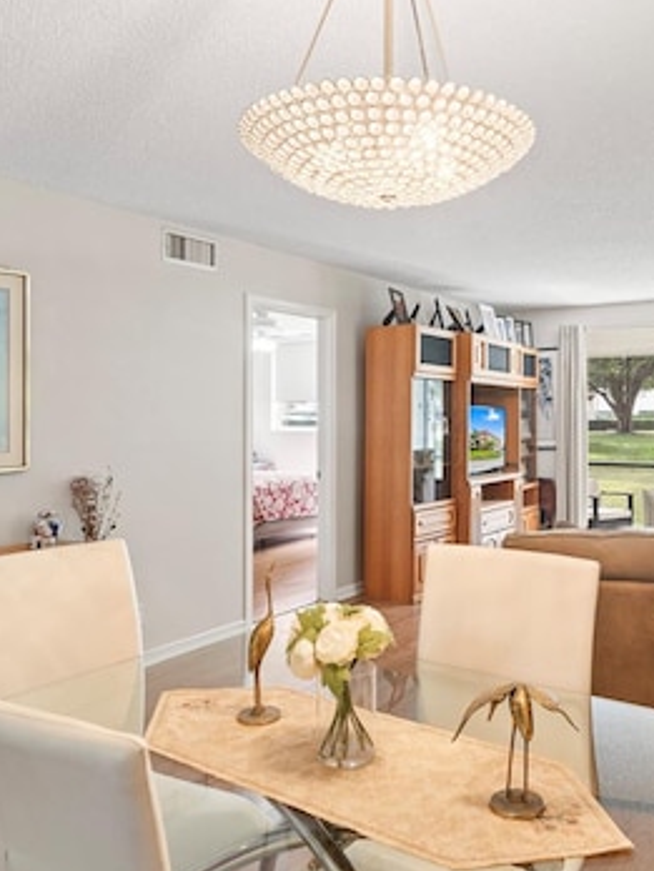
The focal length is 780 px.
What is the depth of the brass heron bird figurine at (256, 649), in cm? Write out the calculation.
Edges: (270, 572), (251, 726)
Real span ≈ 34.5 cm
Span in pixels = √((270 − 251)² + (726 − 572)²) = 155 px
Depth = focal length × real span / span in pixels = 780 × 34.5 / 155 = 173.6 cm
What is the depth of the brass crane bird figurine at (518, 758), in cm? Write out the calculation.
Edges: (543, 690), (492, 812)
Real span ≈ 22.9 cm
Span in pixels = √((543 − 492)² + (812 − 690)²) = 132 px
Depth = focal length × real span / span in pixels = 780 × 22.9 / 132 = 135.3 cm
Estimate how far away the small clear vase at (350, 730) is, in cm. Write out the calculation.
Edges: (332, 688), (361, 767)
Real span ≈ 16.6 cm
Span in pixels = √((361 − 332)² + (767 − 688)²) = 84 px
Depth = focal length × real span / span in pixels = 780 × 16.6 / 84 = 154.1 cm
